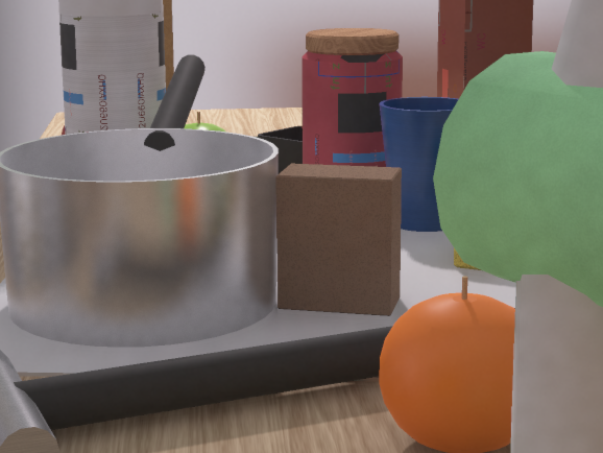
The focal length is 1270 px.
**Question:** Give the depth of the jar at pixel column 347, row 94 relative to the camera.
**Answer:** I'd say 100.3 centimetres.

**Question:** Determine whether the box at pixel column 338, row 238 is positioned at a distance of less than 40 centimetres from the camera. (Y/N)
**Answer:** N

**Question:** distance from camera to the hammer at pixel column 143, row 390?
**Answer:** Looks like 59.9 centimetres.

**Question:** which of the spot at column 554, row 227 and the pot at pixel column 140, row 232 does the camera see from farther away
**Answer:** The pot at pixel column 140, row 232 sits farther back.

